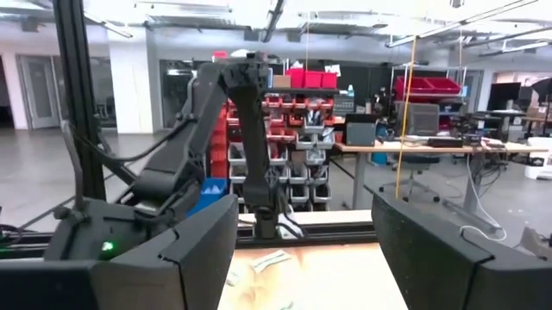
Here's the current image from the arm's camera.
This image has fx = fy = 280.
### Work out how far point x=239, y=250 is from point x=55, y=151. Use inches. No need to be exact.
218

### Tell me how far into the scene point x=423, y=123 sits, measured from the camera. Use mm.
3551

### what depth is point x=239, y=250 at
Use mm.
622

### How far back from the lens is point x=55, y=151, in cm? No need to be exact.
472

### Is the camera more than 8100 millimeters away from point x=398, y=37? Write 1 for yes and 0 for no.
0

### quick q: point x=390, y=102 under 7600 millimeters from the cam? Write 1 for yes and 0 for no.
1

